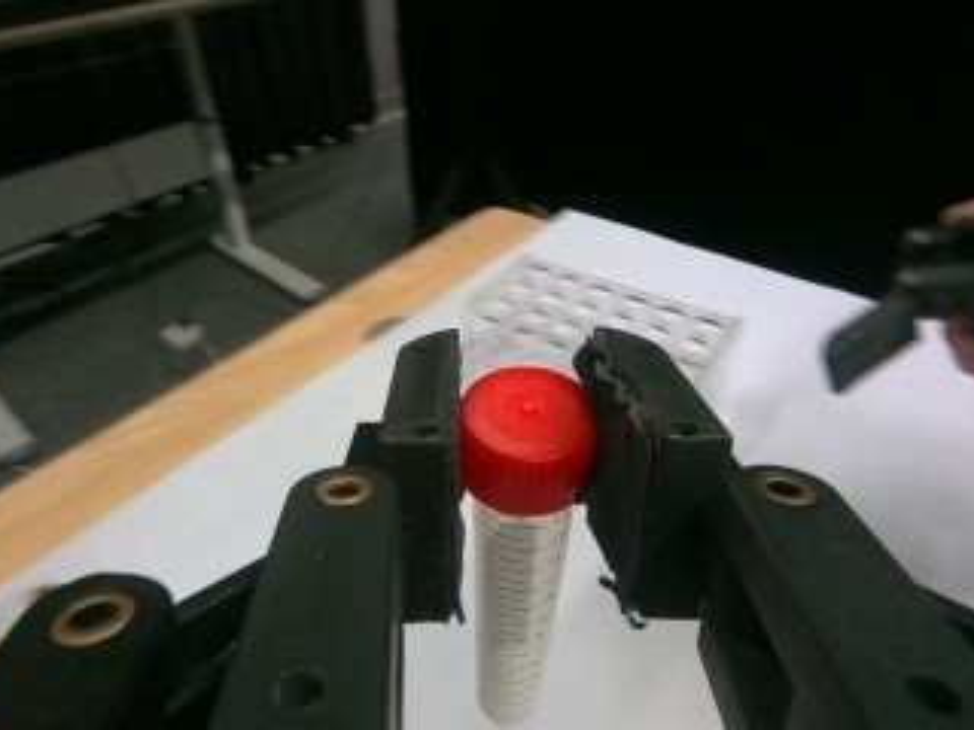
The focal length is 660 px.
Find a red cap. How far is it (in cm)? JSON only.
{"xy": [528, 433], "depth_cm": 8.8}
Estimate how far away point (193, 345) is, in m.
1.57
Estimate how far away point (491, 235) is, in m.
0.69
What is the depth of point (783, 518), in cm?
6.6
